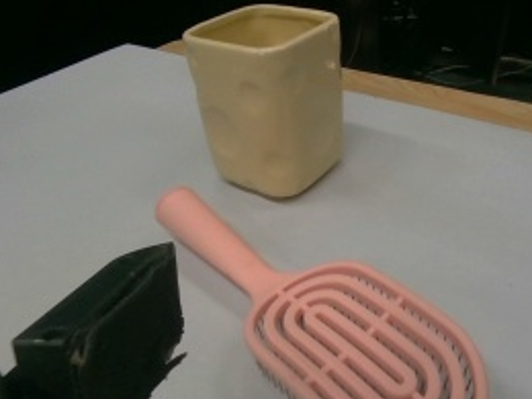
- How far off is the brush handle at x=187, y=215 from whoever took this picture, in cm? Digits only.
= 27.0
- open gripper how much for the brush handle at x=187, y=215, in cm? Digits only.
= 2.3
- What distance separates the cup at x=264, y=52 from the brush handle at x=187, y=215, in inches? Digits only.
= 4.2
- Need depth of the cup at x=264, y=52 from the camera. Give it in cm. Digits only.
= 25.0
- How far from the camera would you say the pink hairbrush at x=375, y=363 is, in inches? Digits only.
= 7.6
